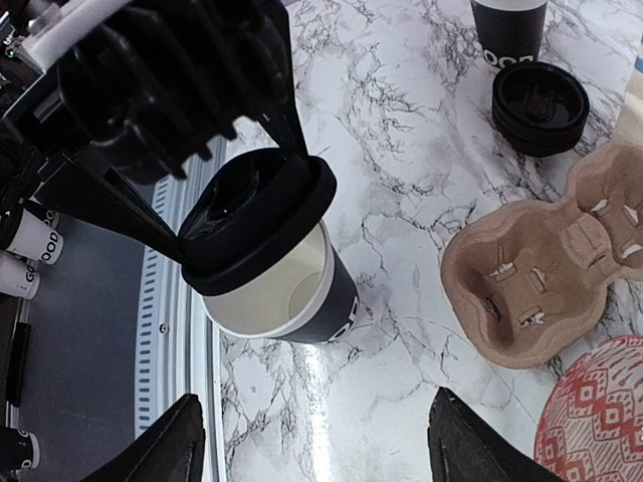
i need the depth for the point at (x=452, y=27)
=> Roughly 0.372 m.
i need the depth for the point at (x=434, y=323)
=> Roughly 0.245 m.
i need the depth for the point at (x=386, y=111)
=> Roughly 0.350 m.
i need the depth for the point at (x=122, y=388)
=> Roughly 0.337 m.
